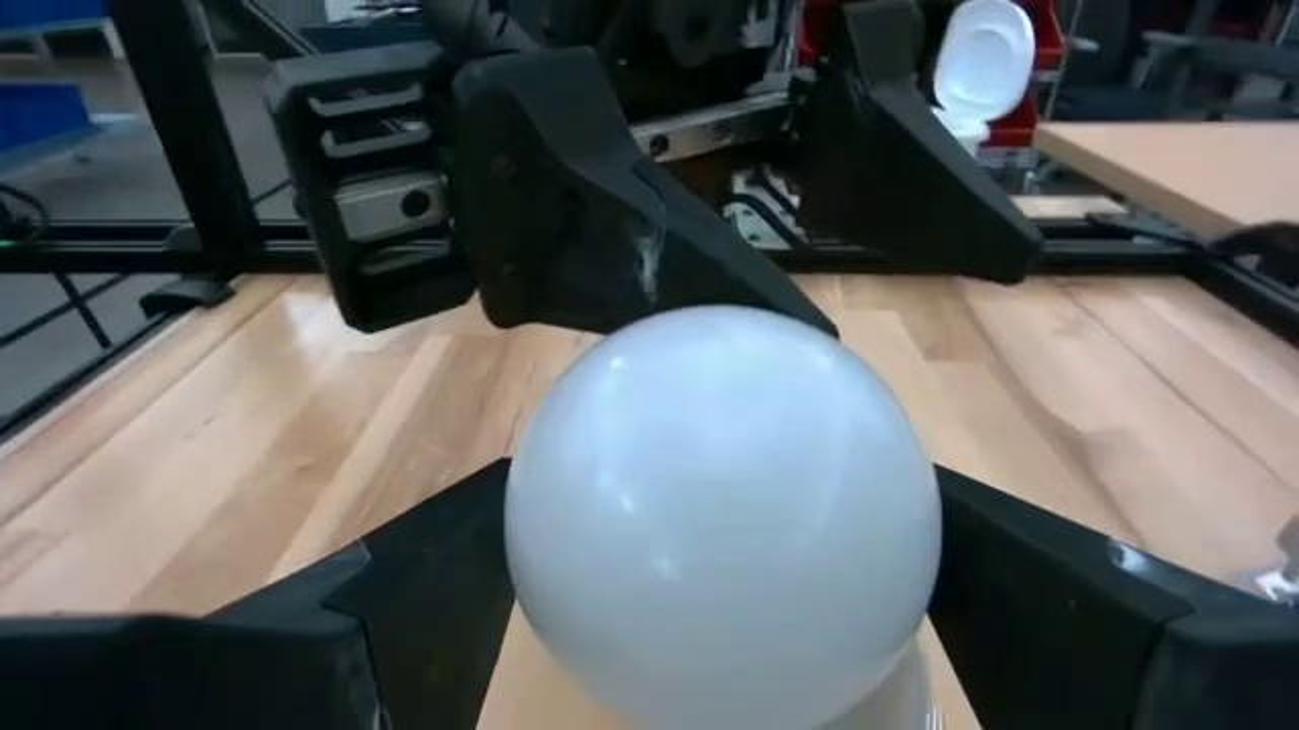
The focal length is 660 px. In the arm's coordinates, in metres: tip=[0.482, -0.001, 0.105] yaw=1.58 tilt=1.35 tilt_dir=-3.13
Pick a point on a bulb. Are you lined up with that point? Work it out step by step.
Bulb: pixel (723, 526)
Spot straight below the gripper: (714, 477)
Gap right in the picture ≈ -0.001 m
Gap up in the picture ≈ -0.027 m
Picture right, in the arm's axes = (cos(yaw), sin(yaw)) = (cos(1.58), sin(1.58)) = (-0.009, 1.000)
Picture up, in the arm's axes = (-sin(yaw), cos(yaw)) = (-1.000, -0.009)
Move = gap right × picture right + gap up × picture up = -0.001 × (-0.009, 1.000) + (-0.027) × (-1.000, -0.009) = (0.027, -0.001) m
Target = tip + move = (0.482, -0.001) + (0.027, -0.001) = (0.509, -0.002) m
Distance to move = √(0.027² + (-0.001)²) = 0.027 m
Lined up (within 0.02 m)? 0.027 ≥ 0.02, so no
